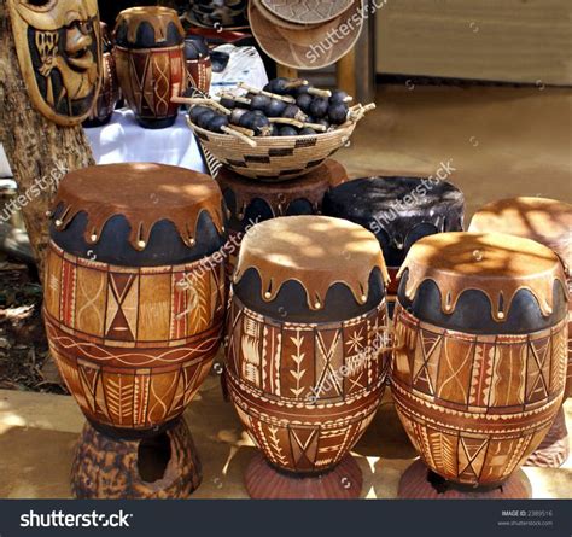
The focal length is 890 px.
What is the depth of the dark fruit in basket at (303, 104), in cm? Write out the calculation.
Endpoints: (307, 93), (301, 109)
True span ≈ 6.3 cm
Span in pixels = √((307 - 301)² + (109 - 93)²) = 17 px
Distance = focal length × true span / span in pixels = 890 × 6.3 / 17 = 329.8 cm
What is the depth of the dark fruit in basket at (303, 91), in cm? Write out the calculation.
Endpoints: (294, 90), (310, 87)
True span ≈ 5.7 cm
Span in pixels = √((310 - 294)² + (90 - 87)²) = 16 px
Distance = focal length × true span / span in pixels = 890 × 5.7 / 16 = 317.1 cm
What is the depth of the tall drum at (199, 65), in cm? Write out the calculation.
Endpoints: (195, 36), (202, 94)
True span ≈ 25.8 cm
Span in pixels = √((202 - 195)² + (94 - 36)²) = 58 px
Distance = focal length × true span / span in pixels = 890 × 25.8 / 58 = 395.9 cm
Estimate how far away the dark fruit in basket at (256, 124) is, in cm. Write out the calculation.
Endpoints: (243, 113), (272, 133)
True span ≈ 11.4 cm
Span in pixels = √((272 - 243)² + (133 - 113)²) = 35 px
Distance = focal length × true span / span in pixels = 890 × 11.4 / 35 = 289.9 cm
